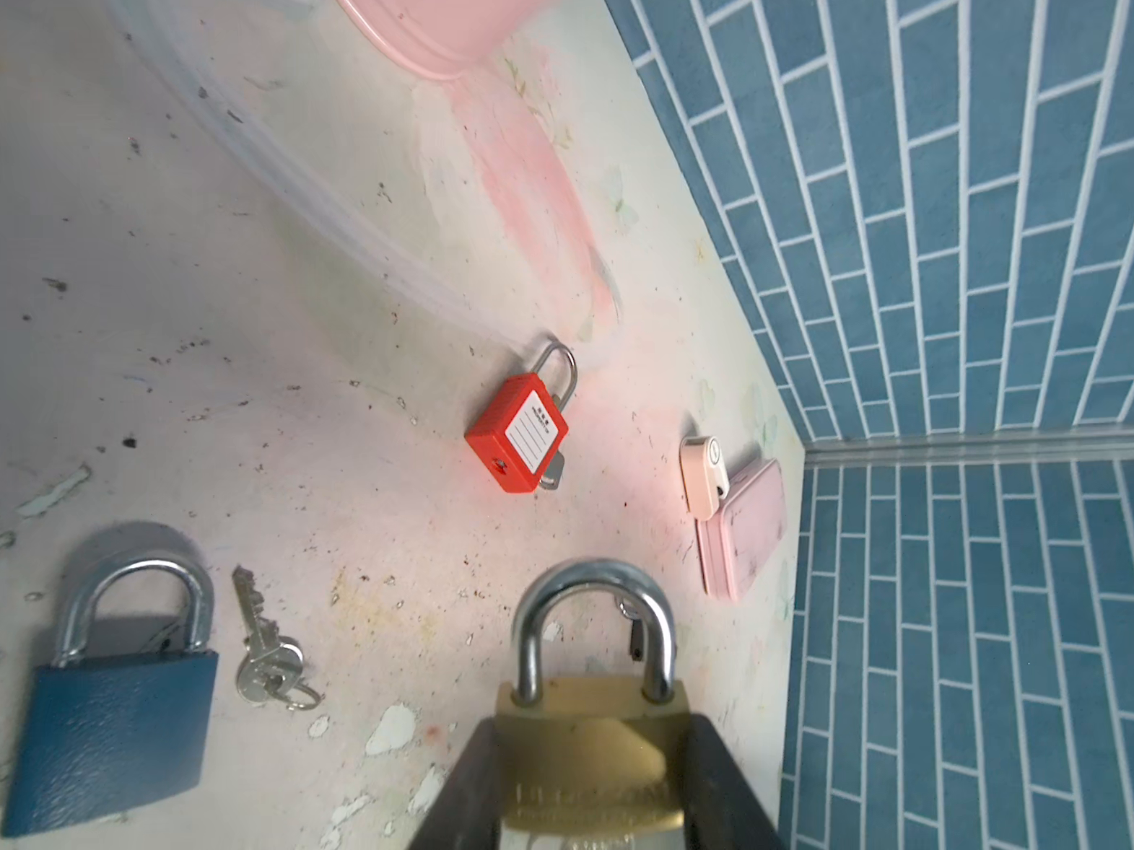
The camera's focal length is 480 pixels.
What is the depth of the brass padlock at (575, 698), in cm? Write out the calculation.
Real span: about 3.4 cm
Opposite edges: (497, 704), (684, 692)
Apparent span = sqrt((684 - 497)^2 + (704 - 692)^2) = 187 px
Distance from the camera = focal length * real span / apparent span = 480 * 3.4 / 187 = 8.7 cm
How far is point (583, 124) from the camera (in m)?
0.332
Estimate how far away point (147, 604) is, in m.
0.141
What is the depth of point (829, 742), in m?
0.682
